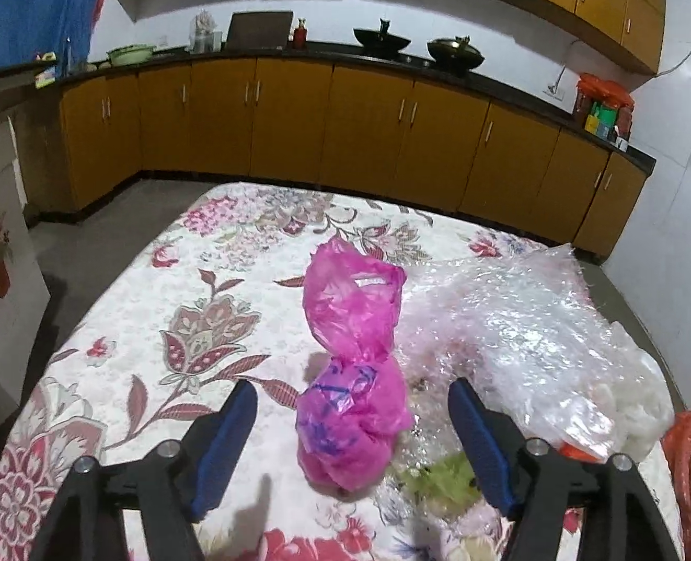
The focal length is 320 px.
What is the depth value of the pink bag located at x=353, y=375? Answer in feet. Digits only.
=> 0.5
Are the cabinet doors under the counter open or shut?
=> The cabinet doors under the counter are shut.
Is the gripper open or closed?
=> It is open.
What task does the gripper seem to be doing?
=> It seems to be reaching for a pink plastic bag on the table.
Would you say the point at x=236, y=214 or the floral cloth located at x=146, y=328 is farther from the camera?
=> point at x=236, y=214
Is the red bottle located at x=299, y=34 or the dark countertop located at x=513, y=99 the nearer one?
=> dark countertop
